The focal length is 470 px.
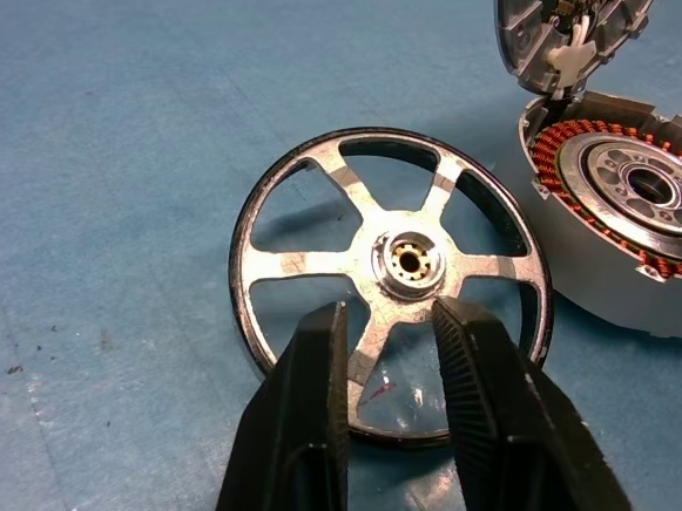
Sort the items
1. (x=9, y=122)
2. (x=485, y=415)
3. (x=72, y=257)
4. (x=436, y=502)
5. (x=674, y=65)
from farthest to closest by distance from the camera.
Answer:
(x=674, y=65) → (x=9, y=122) → (x=72, y=257) → (x=436, y=502) → (x=485, y=415)

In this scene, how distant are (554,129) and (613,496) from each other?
141mm

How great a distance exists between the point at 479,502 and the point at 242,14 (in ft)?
0.76

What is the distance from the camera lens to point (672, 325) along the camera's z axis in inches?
5.10

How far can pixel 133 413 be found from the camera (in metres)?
0.11

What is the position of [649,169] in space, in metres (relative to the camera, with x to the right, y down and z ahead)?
(0.105, -0.029, 0.155)

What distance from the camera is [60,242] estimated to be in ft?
0.45

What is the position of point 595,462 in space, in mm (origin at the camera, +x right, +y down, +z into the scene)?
(33, 27, 58)

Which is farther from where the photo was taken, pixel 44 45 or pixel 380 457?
pixel 44 45

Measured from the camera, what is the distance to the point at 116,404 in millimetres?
112

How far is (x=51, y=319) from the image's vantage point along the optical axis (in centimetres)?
12.2

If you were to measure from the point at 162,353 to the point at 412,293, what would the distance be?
0.218 feet

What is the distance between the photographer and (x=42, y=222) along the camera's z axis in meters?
0.14

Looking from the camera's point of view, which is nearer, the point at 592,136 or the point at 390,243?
the point at 390,243

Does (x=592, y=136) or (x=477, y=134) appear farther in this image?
(x=477, y=134)

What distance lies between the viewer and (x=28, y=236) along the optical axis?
13.6 centimetres

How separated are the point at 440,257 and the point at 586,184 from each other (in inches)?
2.63

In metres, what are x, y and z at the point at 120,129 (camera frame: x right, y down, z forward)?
(-0.080, -0.046, 0.167)

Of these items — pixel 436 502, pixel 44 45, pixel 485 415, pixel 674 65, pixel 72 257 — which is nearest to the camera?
pixel 485 415

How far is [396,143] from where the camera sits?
0.13 metres

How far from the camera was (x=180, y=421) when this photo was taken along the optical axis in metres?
0.11

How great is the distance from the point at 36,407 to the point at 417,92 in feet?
0.61

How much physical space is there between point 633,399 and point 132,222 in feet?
0.52
